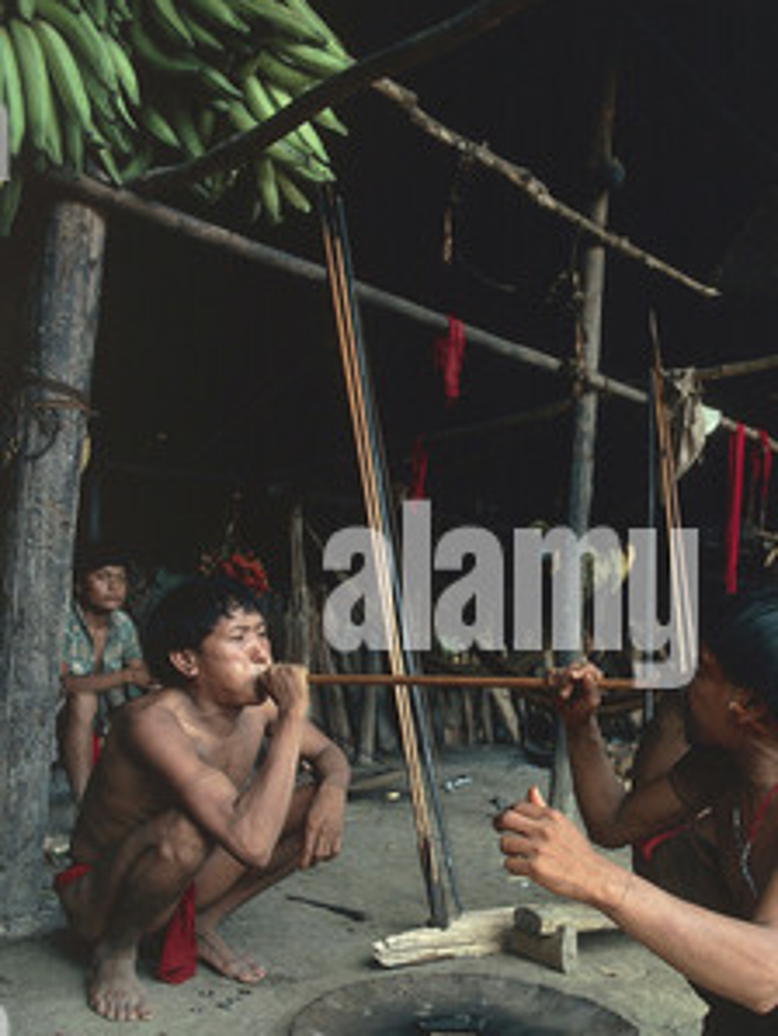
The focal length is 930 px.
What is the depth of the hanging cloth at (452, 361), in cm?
435.2
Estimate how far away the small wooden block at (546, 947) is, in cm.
309.4
